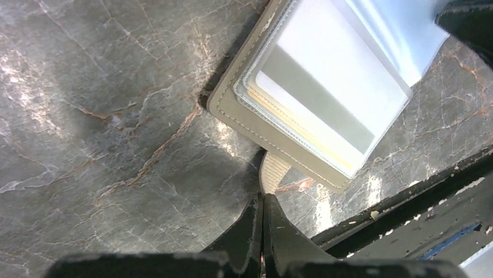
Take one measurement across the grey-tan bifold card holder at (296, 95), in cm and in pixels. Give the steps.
Physical size ≈ 7.8 cm
Opposite edges: (268, 151), (360, 21)
Apparent size = √((360 − 268)² + (151 − 21)²) = 159 px
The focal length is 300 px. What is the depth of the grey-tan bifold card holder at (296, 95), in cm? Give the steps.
Distance = focal length × physical size / apparent size = 300 × 7.8 / 159 = 14.7 cm
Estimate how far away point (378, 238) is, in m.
0.24
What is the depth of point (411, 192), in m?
0.25
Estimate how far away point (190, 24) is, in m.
0.12
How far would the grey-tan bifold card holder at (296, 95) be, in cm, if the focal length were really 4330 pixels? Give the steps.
Distance = focal length × physical size / apparent size = 4330 × 7.8 / 159 = 212.4 cm
